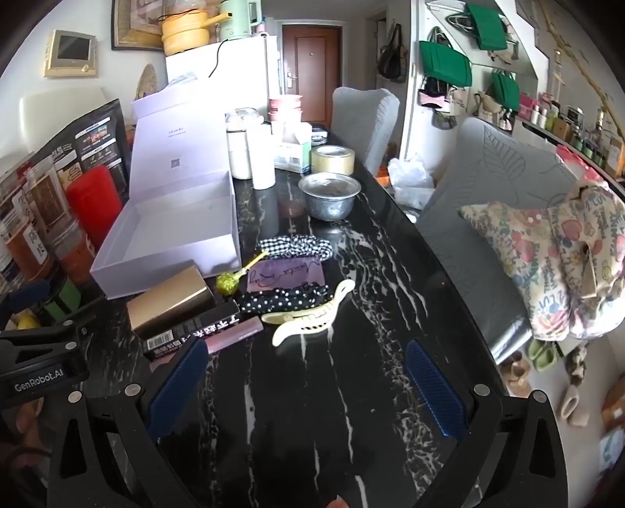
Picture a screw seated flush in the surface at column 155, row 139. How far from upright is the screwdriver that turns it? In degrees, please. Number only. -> 40
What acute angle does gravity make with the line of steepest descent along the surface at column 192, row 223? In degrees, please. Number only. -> 89
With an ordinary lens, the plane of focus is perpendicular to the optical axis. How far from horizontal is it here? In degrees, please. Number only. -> 48
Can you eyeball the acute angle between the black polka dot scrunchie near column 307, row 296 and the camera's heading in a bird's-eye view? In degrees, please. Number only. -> 85
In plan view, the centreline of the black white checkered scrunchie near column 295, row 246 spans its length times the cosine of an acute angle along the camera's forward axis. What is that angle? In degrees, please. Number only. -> 86
